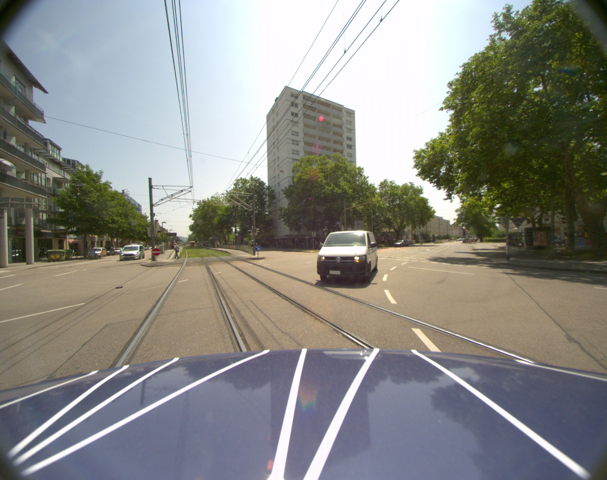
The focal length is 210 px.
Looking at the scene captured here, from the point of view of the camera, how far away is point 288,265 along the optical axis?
1462cm

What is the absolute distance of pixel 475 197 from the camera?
30.5 m

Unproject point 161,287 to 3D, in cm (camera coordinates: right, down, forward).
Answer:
(-561, 176, 834)

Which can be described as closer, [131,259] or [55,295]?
[55,295]

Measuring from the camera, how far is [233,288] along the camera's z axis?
7664mm

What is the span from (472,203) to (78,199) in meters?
61.3

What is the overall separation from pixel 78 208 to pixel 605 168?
58.6m

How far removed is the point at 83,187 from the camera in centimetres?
3160

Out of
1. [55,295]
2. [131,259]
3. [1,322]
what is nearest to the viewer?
[1,322]

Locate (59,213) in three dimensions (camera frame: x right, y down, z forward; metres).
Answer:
(-38.39, -4.51, 33.35)

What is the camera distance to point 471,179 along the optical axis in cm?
2229

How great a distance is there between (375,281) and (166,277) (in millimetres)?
10201

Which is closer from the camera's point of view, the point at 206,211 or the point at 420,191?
the point at 420,191

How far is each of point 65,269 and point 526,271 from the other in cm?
3160

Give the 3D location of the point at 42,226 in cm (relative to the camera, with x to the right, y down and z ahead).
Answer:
(-3374, -208, 2742)

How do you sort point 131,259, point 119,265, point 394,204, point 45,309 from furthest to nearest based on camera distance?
1. point 394,204
2. point 131,259
3. point 119,265
4. point 45,309

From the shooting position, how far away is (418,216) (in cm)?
6139

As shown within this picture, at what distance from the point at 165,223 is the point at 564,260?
41.2 metres

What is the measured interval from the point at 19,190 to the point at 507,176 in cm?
4993

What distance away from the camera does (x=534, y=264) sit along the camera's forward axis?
39.7ft

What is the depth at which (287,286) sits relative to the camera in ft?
25.7

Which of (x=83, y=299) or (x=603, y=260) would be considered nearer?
(x=83, y=299)

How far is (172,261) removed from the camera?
67.0 feet
